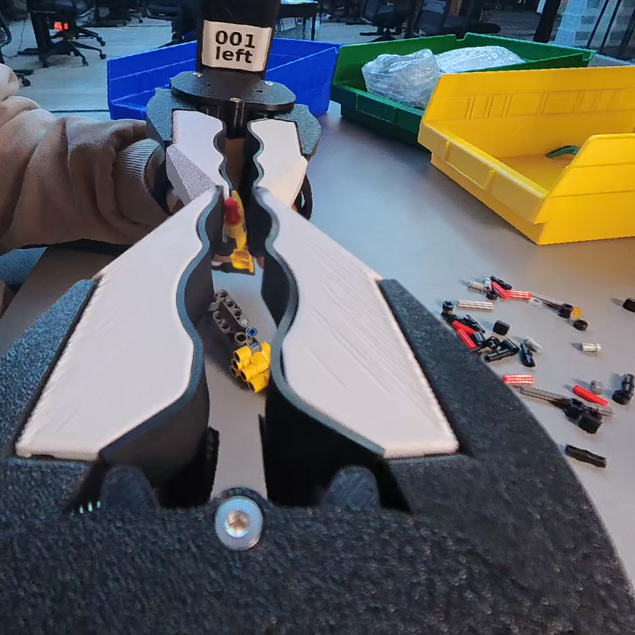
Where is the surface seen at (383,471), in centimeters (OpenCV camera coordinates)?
(0.8, 2.0, 6.9)

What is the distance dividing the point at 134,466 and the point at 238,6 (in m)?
0.240

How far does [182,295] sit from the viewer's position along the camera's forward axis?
3.48 inches

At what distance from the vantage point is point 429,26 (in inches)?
126.39

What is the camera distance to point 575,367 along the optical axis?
12.13 inches

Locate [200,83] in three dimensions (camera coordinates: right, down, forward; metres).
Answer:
(-0.066, -0.134, 0.225)

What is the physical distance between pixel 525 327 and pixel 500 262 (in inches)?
3.06

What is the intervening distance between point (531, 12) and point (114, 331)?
20.591 ft

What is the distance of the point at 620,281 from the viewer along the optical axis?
0.384 meters

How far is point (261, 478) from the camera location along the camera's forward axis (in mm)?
227

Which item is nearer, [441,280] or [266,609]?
[266,609]

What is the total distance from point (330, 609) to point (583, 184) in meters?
0.400

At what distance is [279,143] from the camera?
198 millimetres

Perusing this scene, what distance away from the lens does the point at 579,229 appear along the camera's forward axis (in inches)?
16.15

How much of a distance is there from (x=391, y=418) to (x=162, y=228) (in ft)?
0.223

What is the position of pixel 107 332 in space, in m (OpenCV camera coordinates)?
(-0.039, 0.002, 0.079)

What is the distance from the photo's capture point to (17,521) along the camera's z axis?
0.055 metres

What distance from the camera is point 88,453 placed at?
63mm
